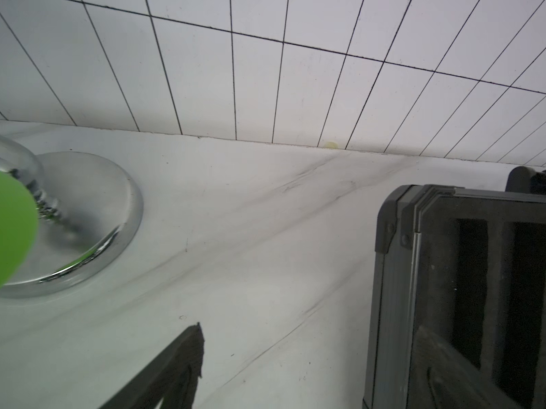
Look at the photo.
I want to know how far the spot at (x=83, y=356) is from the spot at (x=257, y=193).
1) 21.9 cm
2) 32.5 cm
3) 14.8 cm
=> 1
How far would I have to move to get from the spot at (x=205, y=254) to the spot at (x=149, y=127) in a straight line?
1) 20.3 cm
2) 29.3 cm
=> 1
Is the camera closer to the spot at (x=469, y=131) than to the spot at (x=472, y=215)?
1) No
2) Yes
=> 1
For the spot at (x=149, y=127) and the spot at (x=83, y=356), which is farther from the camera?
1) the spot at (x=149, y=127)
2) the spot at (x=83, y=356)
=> 1
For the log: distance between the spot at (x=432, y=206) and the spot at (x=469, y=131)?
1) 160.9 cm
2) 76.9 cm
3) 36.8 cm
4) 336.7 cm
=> 3
